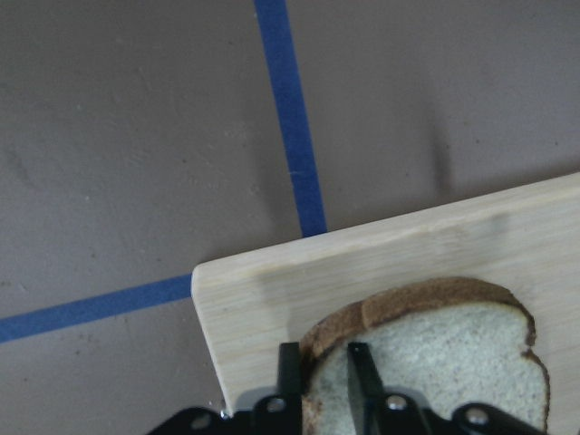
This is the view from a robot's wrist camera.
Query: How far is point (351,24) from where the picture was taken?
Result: 0.139 meters
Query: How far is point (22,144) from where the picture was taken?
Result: 0.137 meters
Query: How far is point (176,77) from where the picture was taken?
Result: 0.137 meters
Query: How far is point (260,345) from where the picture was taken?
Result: 0.159 meters
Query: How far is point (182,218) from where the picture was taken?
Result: 0.153 meters
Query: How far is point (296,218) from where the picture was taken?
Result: 0.160 meters
